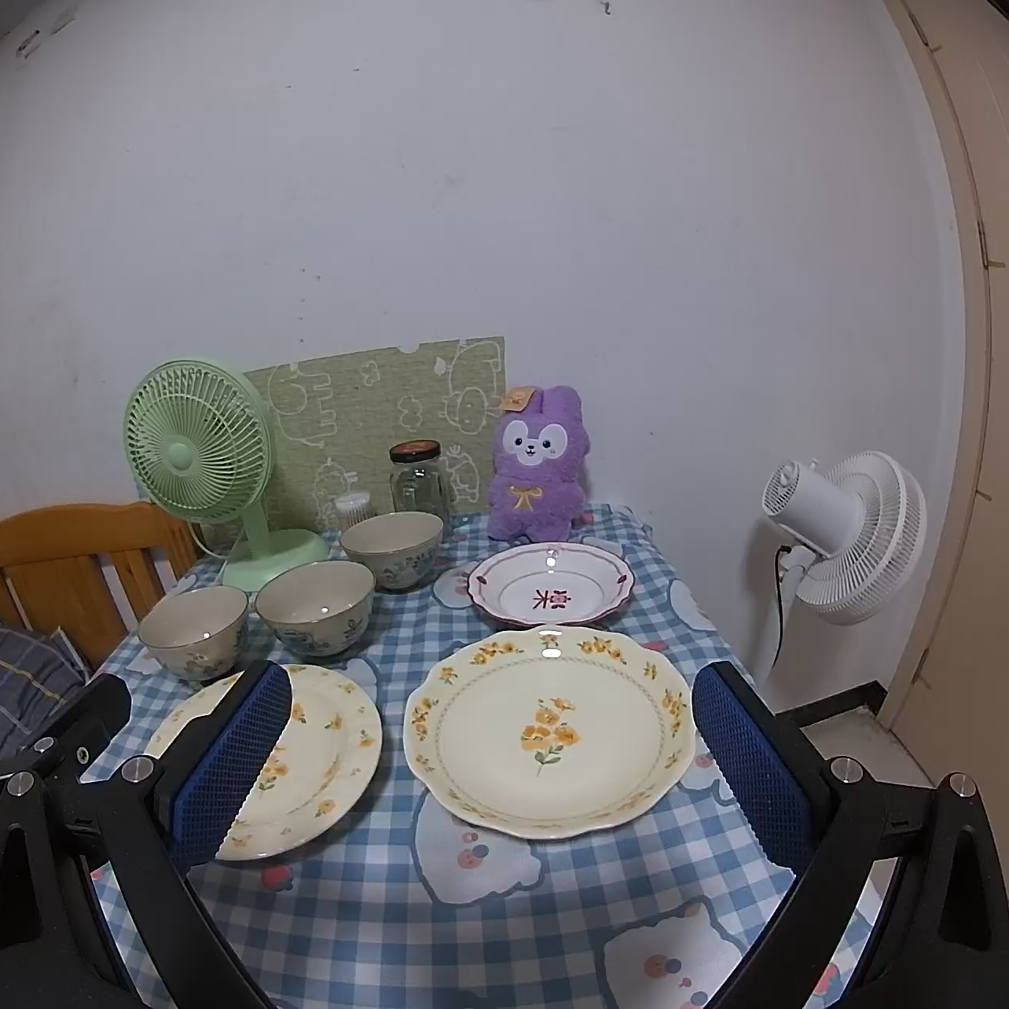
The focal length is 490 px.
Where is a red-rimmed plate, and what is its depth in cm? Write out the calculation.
Pixel: (535, 585)
Endpoints: (468, 585), (633, 582)
Apparent size = sqrt((633 - 468)^2 + (585 - 582)^2) = 165 px
True size: about 17.7 cm
Distance from the camera = focal length * true size / apparent size = 490 * 17.7 / 165 = 52.6 cm
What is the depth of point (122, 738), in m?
0.34
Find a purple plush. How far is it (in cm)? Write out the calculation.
Pixel: (535, 496)
Endpoints: (493, 459), (580, 467)
Apparent size = sqrt((580 - 493)^2 + (467 - 459)^2) = 87 px
True size: about 12.1 cm
Distance from the camera = focal length * true size / apparent size = 490 * 12.1 / 87 = 68.1 cm
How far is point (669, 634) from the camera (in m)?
0.45
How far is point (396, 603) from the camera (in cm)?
55.4
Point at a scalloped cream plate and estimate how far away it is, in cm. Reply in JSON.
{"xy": [548, 730], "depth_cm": 34.9}
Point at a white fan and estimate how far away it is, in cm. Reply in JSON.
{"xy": [854, 521], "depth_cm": 58.5}
